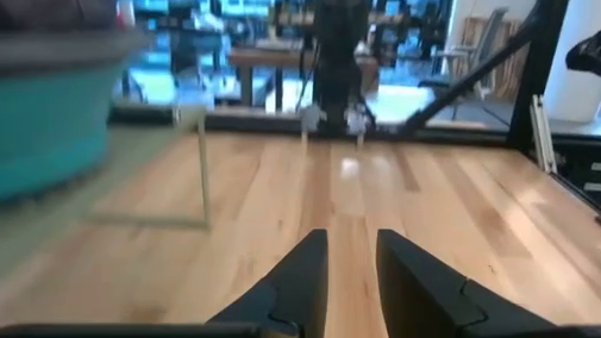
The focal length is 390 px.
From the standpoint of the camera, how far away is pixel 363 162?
2.149 feet

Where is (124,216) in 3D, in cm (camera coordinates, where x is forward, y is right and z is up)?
(47.2, -21.1, -5.7)

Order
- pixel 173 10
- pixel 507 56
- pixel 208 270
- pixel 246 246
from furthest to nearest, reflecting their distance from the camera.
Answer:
pixel 173 10
pixel 507 56
pixel 246 246
pixel 208 270

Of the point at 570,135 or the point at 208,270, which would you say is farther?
the point at 570,135

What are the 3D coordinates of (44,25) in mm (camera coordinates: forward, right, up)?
(169, -108, 60)

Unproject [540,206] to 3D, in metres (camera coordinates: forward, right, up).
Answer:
(0.515, 0.336, -0.052)

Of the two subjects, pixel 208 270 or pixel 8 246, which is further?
pixel 208 270

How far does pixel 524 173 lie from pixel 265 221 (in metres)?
0.457

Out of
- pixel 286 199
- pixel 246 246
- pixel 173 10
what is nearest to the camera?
pixel 246 246

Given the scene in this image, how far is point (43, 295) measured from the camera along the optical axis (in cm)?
34.4

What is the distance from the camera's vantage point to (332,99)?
0.730 meters

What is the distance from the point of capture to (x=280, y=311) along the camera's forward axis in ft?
0.200

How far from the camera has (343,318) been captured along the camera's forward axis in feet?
1.055

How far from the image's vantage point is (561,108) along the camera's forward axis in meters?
3.581

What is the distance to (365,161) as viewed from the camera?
66.2 cm

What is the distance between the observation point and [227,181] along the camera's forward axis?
0.574 metres

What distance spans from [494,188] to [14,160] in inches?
22.63

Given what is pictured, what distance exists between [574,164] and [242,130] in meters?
0.668

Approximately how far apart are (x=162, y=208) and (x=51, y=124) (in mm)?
327

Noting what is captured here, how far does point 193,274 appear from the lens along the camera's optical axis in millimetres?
374

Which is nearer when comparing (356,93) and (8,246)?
(8,246)

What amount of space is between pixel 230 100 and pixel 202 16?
72.17 inches

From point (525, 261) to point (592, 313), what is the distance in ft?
0.263
